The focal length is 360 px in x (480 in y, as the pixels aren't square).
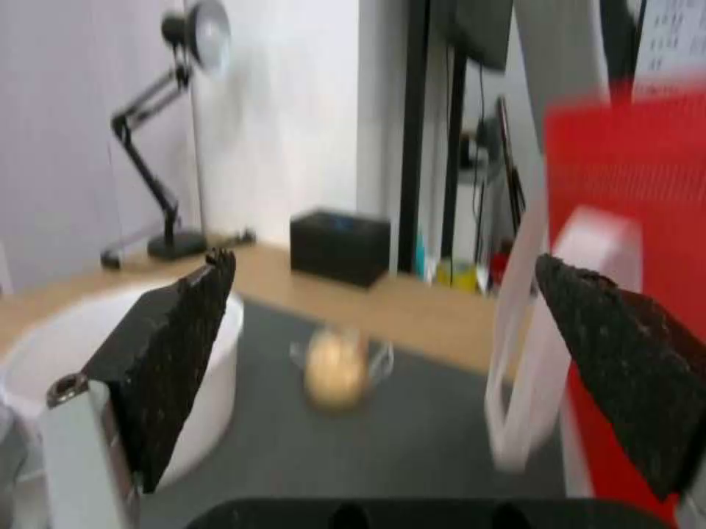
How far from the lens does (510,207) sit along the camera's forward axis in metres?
2.620

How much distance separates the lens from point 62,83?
3.233 ft

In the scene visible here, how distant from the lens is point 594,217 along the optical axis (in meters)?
0.137

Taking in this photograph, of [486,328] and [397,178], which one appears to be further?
[397,178]

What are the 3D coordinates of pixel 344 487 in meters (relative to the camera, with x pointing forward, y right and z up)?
(0.367, -0.009, -0.170)

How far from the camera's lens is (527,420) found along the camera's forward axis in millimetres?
190

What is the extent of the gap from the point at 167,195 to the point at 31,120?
1.350 ft

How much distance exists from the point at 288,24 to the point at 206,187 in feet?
1.481

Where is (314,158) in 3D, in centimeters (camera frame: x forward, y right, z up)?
(89.7, -9.8, 20.4)

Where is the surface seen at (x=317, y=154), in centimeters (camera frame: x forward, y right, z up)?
(89.1, -9.0, 21.0)

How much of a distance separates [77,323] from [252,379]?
217 millimetres

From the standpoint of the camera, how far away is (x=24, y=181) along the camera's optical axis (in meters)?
0.943

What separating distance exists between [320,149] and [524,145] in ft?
7.421

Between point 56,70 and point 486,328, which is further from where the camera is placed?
point 56,70

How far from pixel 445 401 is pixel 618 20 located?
156.0 centimetres

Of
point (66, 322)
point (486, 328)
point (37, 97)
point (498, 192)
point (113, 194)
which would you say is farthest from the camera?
point (498, 192)

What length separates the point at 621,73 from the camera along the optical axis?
1.508 m

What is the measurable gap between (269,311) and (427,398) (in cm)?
32.5

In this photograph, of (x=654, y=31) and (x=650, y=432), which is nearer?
(x=650, y=432)

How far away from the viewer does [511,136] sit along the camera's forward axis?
2654mm

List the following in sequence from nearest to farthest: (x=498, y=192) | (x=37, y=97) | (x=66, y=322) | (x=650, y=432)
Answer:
(x=650, y=432) < (x=66, y=322) < (x=37, y=97) < (x=498, y=192)

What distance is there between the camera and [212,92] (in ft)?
3.260

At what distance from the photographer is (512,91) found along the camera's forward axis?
258.4cm
